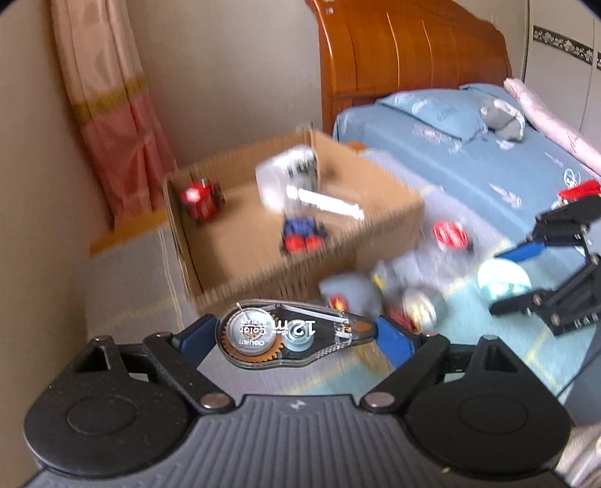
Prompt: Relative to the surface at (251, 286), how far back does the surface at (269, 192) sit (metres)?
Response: Approx. 0.142 m

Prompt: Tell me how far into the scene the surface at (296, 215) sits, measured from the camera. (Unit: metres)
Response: Approx. 0.323 m

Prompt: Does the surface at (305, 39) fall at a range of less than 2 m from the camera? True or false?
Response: True

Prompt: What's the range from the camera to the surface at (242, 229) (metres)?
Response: Approx. 0.352 m

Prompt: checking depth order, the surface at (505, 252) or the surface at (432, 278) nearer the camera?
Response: The surface at (505, 252)

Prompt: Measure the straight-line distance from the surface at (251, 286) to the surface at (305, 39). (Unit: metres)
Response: Approx. 1.170 m

